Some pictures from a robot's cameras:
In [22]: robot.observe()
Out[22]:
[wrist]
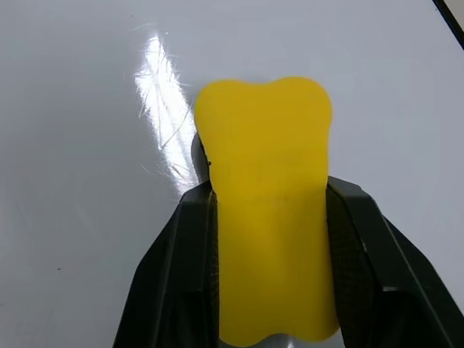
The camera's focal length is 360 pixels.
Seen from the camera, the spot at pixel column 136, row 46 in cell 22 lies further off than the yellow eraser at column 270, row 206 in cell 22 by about 1.0 in.
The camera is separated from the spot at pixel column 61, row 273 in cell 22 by 3.8 in.
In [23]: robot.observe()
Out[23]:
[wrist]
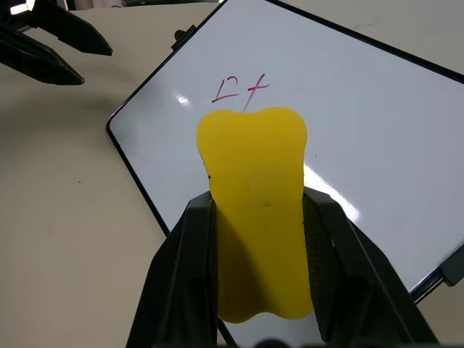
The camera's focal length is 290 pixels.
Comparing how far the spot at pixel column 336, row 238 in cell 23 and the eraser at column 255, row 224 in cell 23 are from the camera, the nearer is the spot at pixel column 336, row 238 in cell 23.
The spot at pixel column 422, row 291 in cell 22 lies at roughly 2.4 in from the camera.
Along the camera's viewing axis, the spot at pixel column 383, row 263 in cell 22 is 2.6 in out.
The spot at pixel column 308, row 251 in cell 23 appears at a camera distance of 3.3 in.
